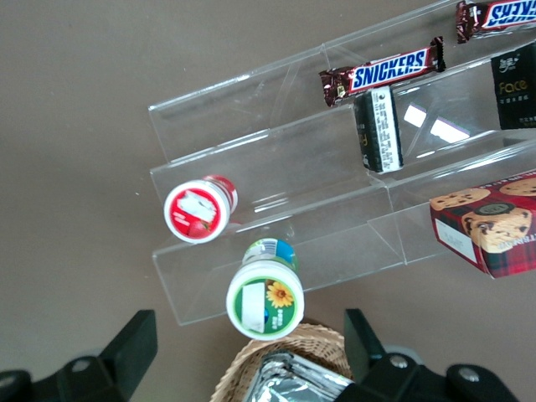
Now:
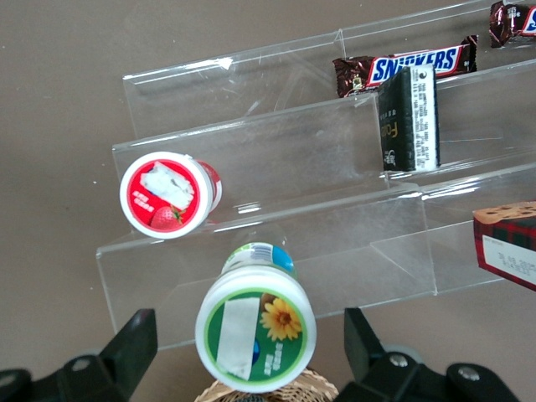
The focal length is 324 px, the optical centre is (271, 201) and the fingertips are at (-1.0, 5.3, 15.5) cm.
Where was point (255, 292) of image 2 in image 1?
[261, 279]
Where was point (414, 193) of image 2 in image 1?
[382, 190]
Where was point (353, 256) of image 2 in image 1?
[339, 241]
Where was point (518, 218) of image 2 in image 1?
[454, 206]
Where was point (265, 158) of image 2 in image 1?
[268, 167]
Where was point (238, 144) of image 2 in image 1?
[246, 158]
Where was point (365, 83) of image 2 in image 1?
[348, 90]
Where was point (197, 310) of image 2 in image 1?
[226, 291]
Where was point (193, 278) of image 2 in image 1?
[223, 263]
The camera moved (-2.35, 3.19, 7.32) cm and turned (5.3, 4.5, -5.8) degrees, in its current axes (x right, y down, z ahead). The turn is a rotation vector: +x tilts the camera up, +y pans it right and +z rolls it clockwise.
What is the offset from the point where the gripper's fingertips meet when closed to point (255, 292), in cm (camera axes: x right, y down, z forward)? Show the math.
Same point in image 1: (261, 279)
Lens distortion: small
Corrected for the turn = (261, 279) rotated by (-5.3, -4.5, 5.8) degrees = (225, 309)
Disparity in x = 225 - 255 = -30 px
Pixels from centre = 225 - 271 = -46 px
Depth = (focal length * move right - pixels from centre * move ahead) / disparity = (324 * (-2.35) - (-46) * 7.32) / (-30) = (-761.4 - (-336.72)) / (-30) = -424.68 / (-30) = 14.2 cm
Right of the camera = (x - centre x) * depth / focal length = (255 - 271) * 14.2 / 324 = -0.7 cm
Down from the camera = (y - centre y) * depth / focal length = (292 - 201) * 14.2 / 324 = 4.0 cm
Offset = (right, down, depth) - fingertips = (-0.7, 4.0, 14.2) - (-1.0, 5.3, 15.5) = (0.3, -1.3, -1.3) cm
Is that point where the fingertips would close? maybe
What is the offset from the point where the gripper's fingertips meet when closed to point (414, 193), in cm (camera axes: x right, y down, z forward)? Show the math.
Same point in image 1: (382, 190)
Lens distortion: small
Corrected for the turn = (382, 190) rotated by (-5.3, -4.5, 5.8) degrees = (354, 230)
Disparity in x = 354 - 414 = -60 px
Pixels from centre = 354 - 271 = 83 px
Depth = (focal length * move right - pixels from centre * move ahead) / disparity = (324 * (-2.35) - 83 * 7.32) / (-60) = (-761.4 - 607.56) / (-60) = -1368.96 / (-60) = 22.8 cm
Right of the camera = (x - centre x) * depth / focal length = (414 - 271) * 22.8 / 324 = 10.1 cm
Down from the camera = (y - centre y) * depth / focal length = (193 - 201) * 22.8 / 324 = -0.6 cm
Offset = (right, down, depth) - fingertips = (10.1, -0.6, 22.8) - (-1.0, 5.3, 15.5) = (11.1, -5.9, 7.3) cm
Is that point where the fingertips would close? no
